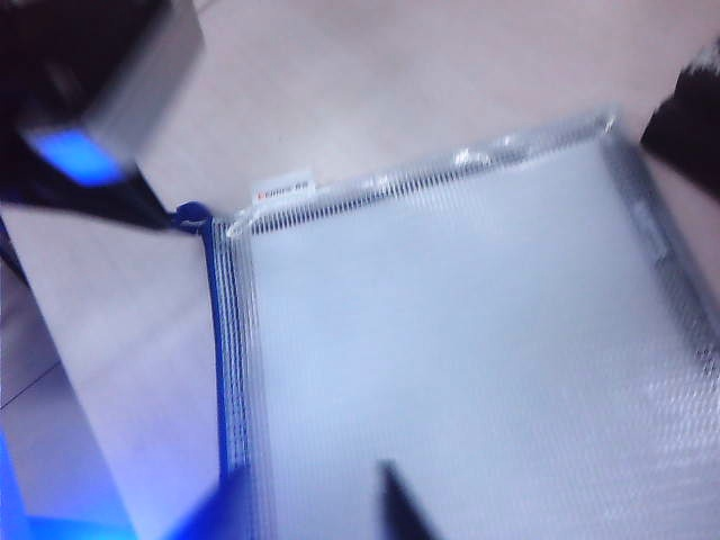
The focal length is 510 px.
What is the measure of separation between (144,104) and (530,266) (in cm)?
18.7

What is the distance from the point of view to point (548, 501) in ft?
0.696

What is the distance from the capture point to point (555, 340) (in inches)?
9.36

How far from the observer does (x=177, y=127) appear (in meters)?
0.364

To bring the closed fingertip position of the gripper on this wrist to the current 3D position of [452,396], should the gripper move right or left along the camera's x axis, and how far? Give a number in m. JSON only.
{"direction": "right", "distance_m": 0.049}

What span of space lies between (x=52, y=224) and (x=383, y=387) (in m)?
0.263

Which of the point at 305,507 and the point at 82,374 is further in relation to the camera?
the point at 82,374

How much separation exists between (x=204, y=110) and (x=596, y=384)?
30.4 cm

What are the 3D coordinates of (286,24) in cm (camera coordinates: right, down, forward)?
(-5.9, -18.1, 38.1)

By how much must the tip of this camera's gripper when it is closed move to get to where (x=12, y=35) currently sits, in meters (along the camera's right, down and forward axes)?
(-0.092, -0.104, 0.049)

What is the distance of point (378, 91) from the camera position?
1.084ft

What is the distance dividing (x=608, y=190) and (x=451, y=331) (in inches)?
4.27

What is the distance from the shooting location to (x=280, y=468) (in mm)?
246

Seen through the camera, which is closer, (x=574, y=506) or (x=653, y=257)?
(x=574, y=506)

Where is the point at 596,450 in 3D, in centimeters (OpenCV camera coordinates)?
(9.6, 7.6, 21.5)

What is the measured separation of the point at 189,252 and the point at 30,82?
6.98 inches

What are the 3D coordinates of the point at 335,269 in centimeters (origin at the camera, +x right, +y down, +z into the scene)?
(-1.7, 0.1, 28.2)

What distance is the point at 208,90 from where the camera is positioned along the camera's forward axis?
0.371m

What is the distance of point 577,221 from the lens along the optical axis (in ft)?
0.852

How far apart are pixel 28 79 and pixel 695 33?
0.327 meters

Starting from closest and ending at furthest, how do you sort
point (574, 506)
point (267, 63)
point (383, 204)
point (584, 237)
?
point (574, 506) < point (584, 237) < point (383, 204) < point (267, 63)

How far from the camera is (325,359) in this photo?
0.860 ft

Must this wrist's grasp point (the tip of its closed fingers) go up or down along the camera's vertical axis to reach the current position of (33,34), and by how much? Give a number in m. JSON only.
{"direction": "up", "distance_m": 0.104}

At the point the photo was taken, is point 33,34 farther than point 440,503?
No

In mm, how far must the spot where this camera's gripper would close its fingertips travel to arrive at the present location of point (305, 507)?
159

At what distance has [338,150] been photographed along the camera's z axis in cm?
31.8

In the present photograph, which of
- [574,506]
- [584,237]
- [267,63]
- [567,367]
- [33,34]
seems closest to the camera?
[33,34]
